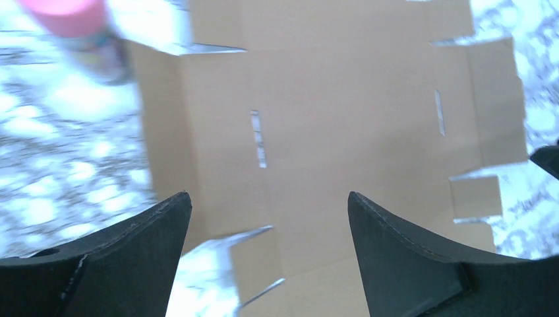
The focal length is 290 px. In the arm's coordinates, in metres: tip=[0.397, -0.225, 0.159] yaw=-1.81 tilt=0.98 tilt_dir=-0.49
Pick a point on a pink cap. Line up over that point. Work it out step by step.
Pink cap: pixel (72, 18)
Spot straight below the gripper: (223, 188)
Error right in the picture ~ -0.097 m
Error up in the picture ~ 0.092 m
Picture right, in the arm's axes = (cos(yaw), sin(yaw)) = (cos(-1.81), sin(-1.81)) = (-0.237, -0.972)
Picture up, in the arm's axes = (-sin(yaw), cos(yaw)) = (0.972, -0.237)
Move = error right * picture right + error up * picture up = -0.097 * (-0.237, -0.972) + 0.092 * (0.972, -0.237) = (0.112, 0.072) m
Goal = tip + move = (0.397, -0.225) + (0.112, 0.072) = (0.509, -0.153) m
Distance to move = sqrt(0.112**2 + 0.072**2) = 0.133 m
Lined up already (within 0.02 m)? 0.133 >= 0.02, so no
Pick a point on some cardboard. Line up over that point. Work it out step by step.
Cardboard: pixel (344, 77)
Spot straight below the gripper: (223, 188)
Error right in the picture ~ 0.137 m
Error up in the picture ~ 0.127 m
Picture right, in the arm's axes = (cos(yaw), sin(yaw)) = (cos(-1.81), sin(-1.81)) = (-0.237, -0.972)
Picture up, in the arm's axes = (-sin(yaw), cos(yaw)) = (0.972, -0.237)
Move = error right * picture right + error up * picture up = 0.137 * (-0.237, -0.972) + 0.127 * (0.972, -0.237) = (0.091, -0.163) m
Goal = tip + move = (0.397, -0.225) + (0.091, -0.163) = (0.488, -0.388) m
Distance to move = sqrt(0.091**2 + (-0.163)**2) = 0.187 m
Lined up already (within 0.02 m)? 0.187 >= 0.02, so no
